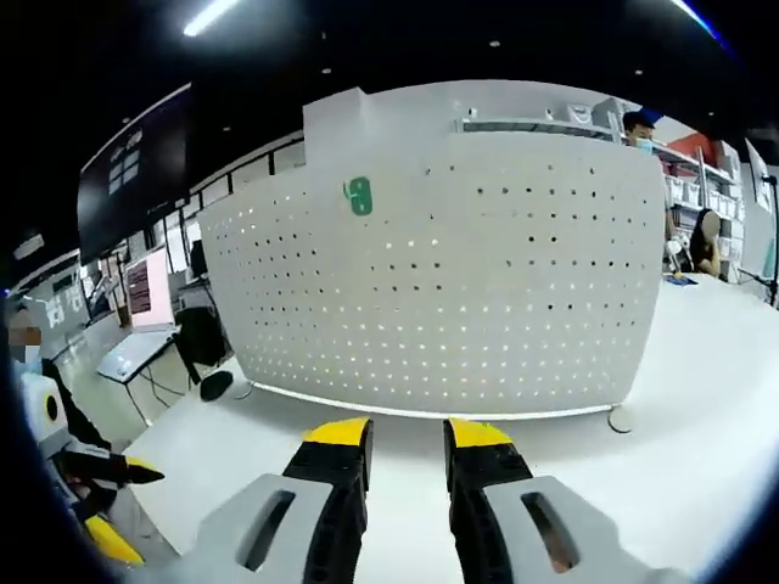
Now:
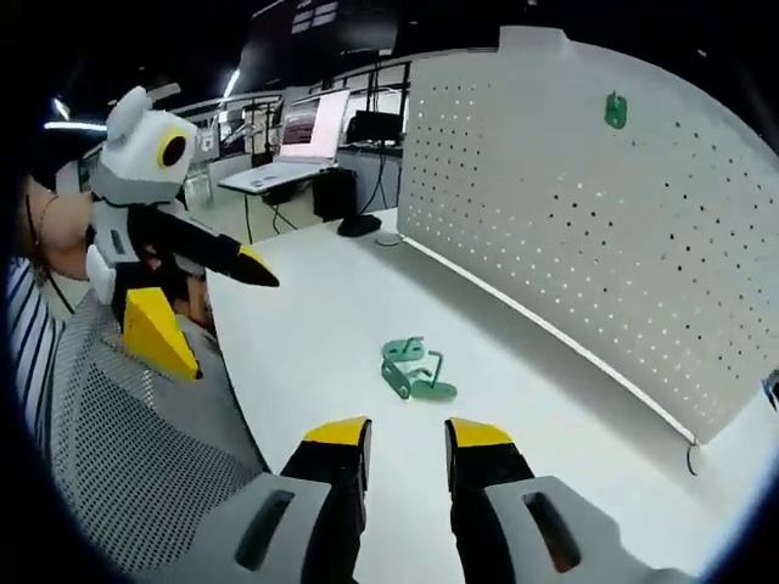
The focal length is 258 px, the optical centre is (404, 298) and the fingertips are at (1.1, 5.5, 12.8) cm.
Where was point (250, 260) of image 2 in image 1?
[138, 468]
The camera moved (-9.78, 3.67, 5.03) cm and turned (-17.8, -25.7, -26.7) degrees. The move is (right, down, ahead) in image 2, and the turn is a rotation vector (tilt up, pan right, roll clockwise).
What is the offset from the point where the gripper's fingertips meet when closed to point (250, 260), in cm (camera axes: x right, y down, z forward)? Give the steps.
Match in image 1: (138, 468)
Lens distortion: too large to triangulate
Depth by eye ≈ 18.3 cm
Right of the camera ≈ -12.7 cm
Down from the camera ≈ -3.1 cm
Offset = (right, down, depth) - fingertips = (-12.7, -3.1, 18.3) - (1.1, 5.5, 12.8) = (-13.8, -8.6, 5.5) cm
Between the fingers? no
